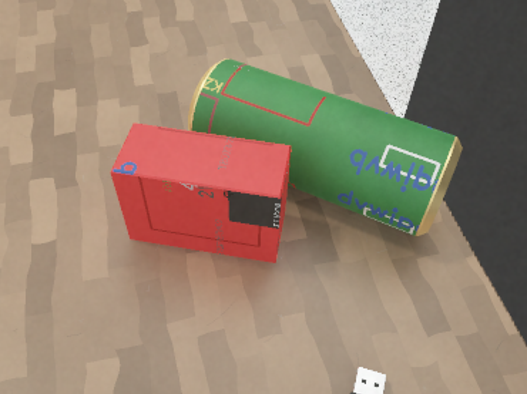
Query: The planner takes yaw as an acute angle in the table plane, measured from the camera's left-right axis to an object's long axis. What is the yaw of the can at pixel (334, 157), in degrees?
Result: 27
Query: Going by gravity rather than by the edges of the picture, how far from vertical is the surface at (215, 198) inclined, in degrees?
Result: 0
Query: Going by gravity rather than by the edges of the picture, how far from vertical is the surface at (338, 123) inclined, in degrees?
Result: 75
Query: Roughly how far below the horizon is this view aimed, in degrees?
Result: 52
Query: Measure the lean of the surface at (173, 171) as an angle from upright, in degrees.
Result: 89
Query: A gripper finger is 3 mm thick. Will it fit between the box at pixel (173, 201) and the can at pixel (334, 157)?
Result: yes
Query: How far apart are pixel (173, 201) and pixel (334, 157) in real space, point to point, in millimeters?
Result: 78
